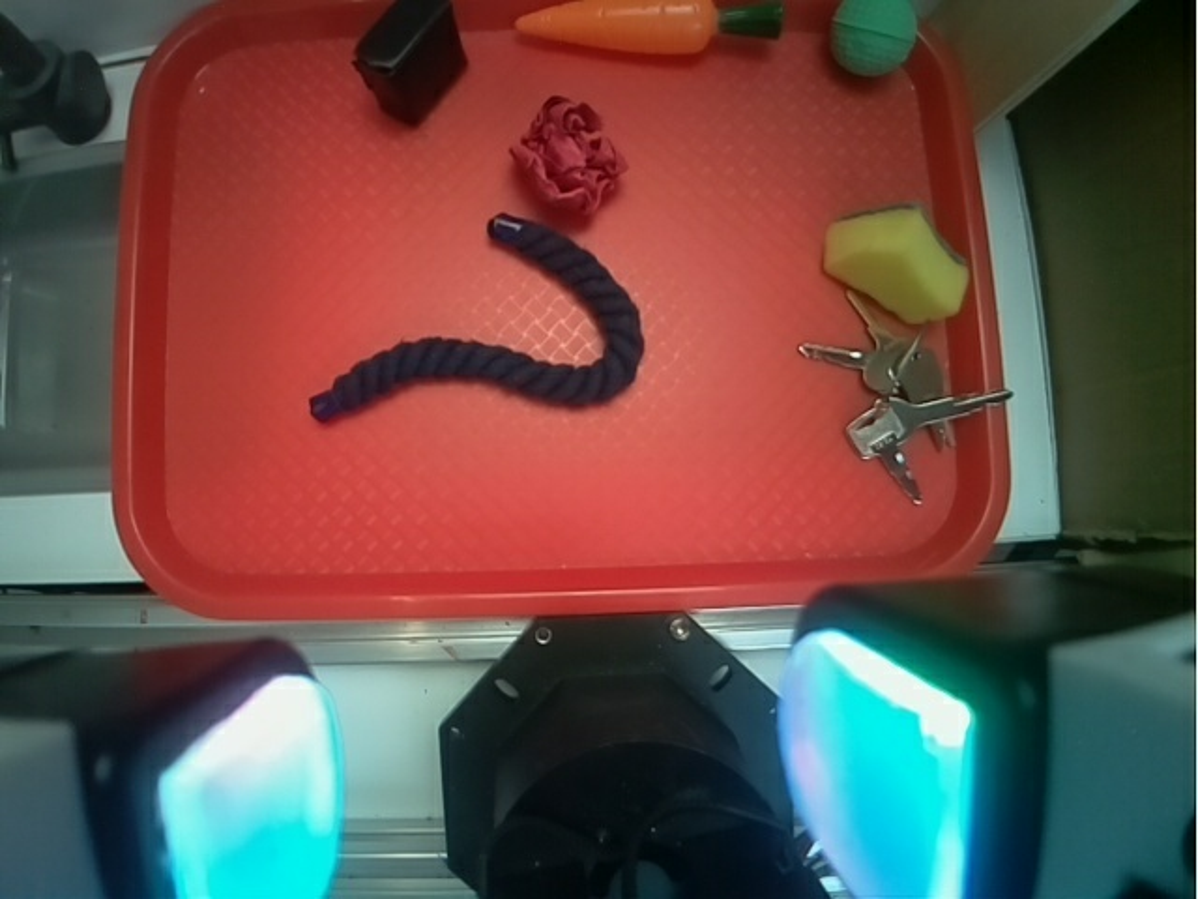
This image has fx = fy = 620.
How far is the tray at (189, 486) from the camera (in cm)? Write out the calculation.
Actual size ≈ 40.4 cm
Opposite edges: (118, 309), (993, 309)
Apparent size = 993 − 118 = 875 px
Distance = focal length × actual size ÷ apparent size = 620 × 40.4 ÷ 875 = 28.6 cm
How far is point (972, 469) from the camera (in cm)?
28.1
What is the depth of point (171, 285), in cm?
28.3
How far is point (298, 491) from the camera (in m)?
0.278
